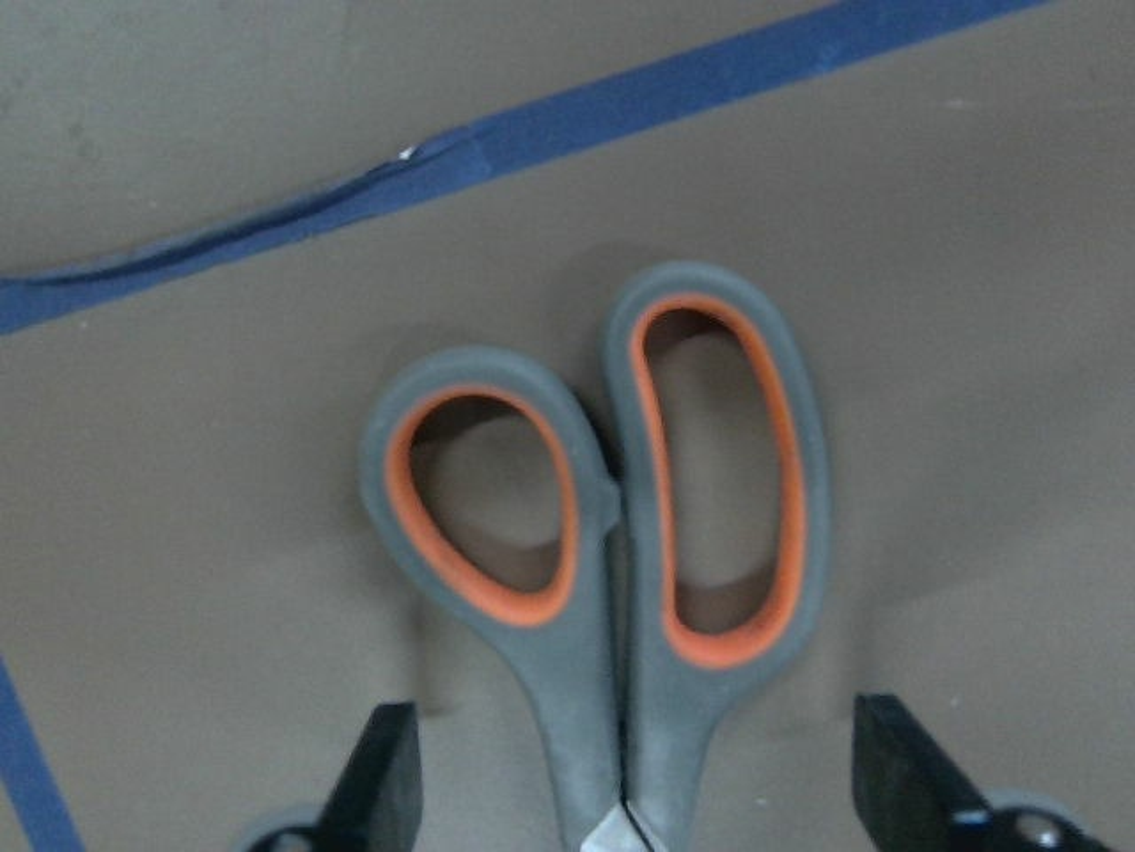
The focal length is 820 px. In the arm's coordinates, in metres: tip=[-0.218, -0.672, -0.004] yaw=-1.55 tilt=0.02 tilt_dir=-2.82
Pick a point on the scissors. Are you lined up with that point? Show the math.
Scissors: pixel (625, 749)
Going straight down, the gripper lands at: (633, 729)
Error right in the image ≈ -0.003 m
Error up in the image ≈ 0.002 m
Image right, in the arm's axes = (cos(yaw), sin(yaw)) = (cos(-1.55), sin(-1.55)) = (0.021, -1.000)
Image up, in the arm's axes = (-sin(yaw), cos(yaw)) = (1.000, 0.021)
Move = error right * image right + error up * image up = -0.003 * (0.021, -1.000) + 0.002 * (1.000, 0.021) = (0.002, 0.003) m
New position = tip + move = (-0.218, -0.672) + (0.002, 0.003) = (-0.216, -0.669) m
Distance to move = sqrt(0.002^2 + 0.003^2) = 0.004 m
Lined up (within 0.02 m)? 0.004 < 0.02, so yes
